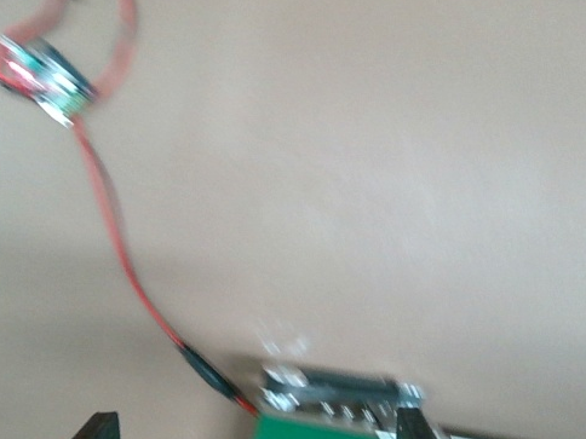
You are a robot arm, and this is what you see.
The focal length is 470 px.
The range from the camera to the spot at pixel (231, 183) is 14.3 inches.
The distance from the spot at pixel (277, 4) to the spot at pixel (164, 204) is 7.0 inches.
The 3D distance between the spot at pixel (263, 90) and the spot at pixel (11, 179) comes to 7.8 inches.
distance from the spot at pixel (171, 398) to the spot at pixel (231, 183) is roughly 6.9 inches
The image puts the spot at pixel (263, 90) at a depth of 14.5 inches.
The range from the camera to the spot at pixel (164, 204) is 14.1 inches.
